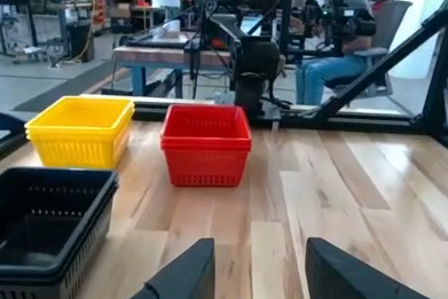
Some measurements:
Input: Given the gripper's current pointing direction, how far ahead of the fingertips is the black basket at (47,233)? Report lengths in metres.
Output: 0.233
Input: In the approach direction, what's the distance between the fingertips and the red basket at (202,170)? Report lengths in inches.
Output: 14.2
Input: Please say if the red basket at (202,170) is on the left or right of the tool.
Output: left
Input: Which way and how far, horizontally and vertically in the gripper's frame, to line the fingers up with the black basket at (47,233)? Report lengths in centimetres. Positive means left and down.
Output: [19.4, 10.6]
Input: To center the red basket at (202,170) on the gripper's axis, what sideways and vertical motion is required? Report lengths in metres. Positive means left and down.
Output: [0.050, 0.078]
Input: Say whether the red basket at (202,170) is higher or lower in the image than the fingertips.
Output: higher
